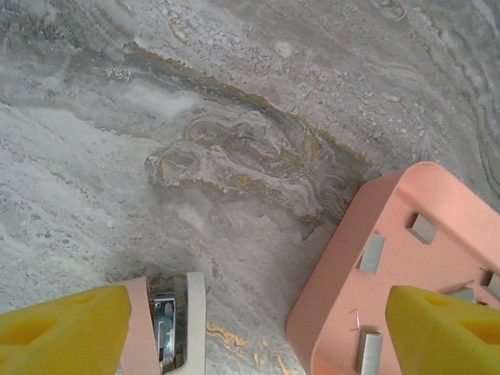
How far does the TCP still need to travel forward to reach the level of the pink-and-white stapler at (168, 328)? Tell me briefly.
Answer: 2.8 cm in the pointing direction.
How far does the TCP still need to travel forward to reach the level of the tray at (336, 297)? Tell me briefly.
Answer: 3.6 cm or so.
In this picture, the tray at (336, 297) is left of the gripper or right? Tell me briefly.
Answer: Right, no doubt.
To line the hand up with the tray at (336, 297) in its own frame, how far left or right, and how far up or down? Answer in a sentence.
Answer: It's 3.6 cm right and 3.4 cm down in the gripper's frame.
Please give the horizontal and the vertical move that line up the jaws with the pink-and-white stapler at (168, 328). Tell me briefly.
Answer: It needs 4.0 cm left and 4.5 cm down.
